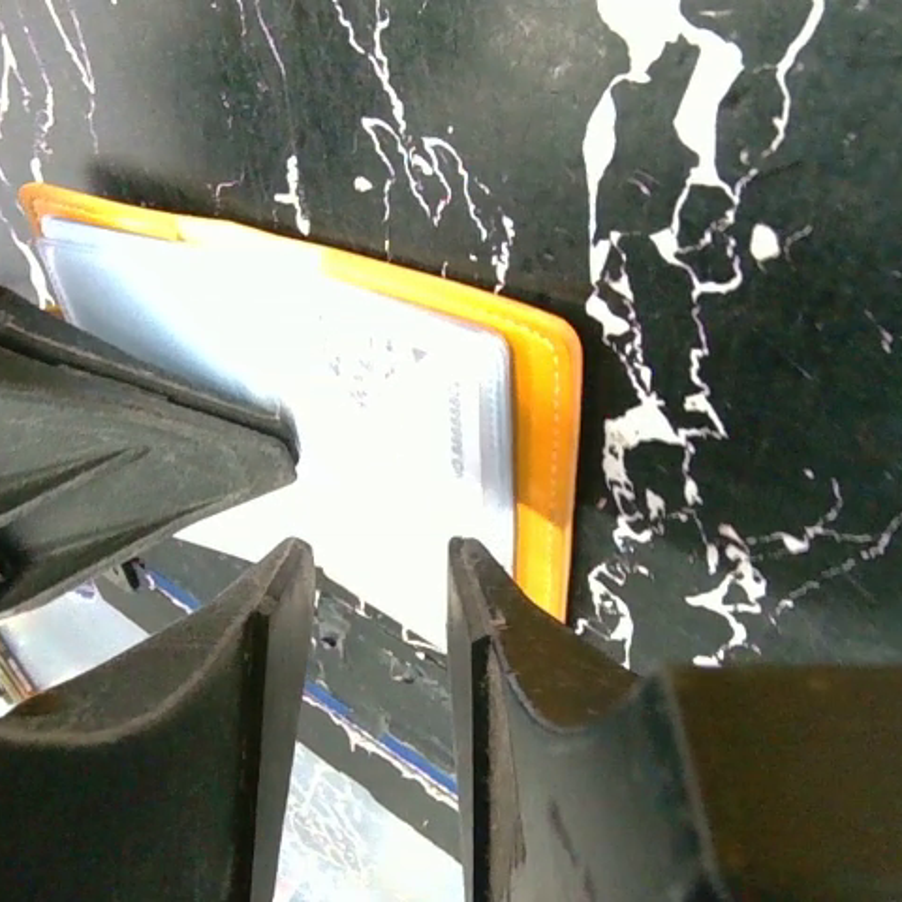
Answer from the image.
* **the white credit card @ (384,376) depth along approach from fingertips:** 35 millimetres
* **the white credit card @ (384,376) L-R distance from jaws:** right 2 millimetres
